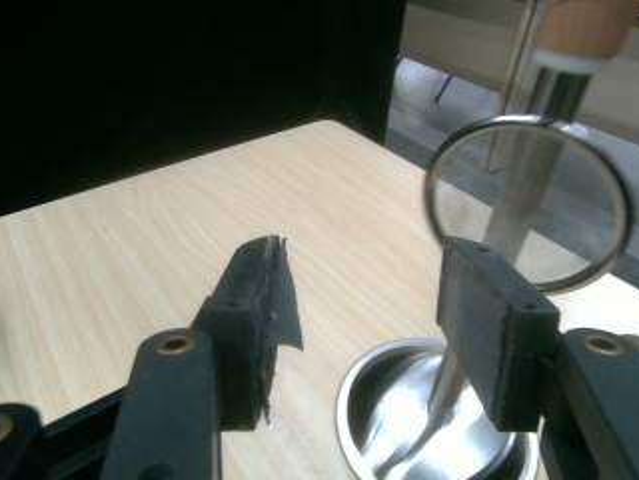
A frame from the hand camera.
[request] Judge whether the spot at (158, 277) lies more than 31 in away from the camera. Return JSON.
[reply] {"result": false}
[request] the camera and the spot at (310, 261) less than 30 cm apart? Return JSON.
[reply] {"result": false}
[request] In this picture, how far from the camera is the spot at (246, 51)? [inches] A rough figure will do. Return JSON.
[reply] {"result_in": 37}
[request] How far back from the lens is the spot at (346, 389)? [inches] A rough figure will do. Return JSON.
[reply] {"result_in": 13}
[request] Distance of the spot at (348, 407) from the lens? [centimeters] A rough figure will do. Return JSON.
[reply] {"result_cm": 32}
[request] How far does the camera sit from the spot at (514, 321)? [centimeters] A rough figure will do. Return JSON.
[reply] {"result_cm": 7}
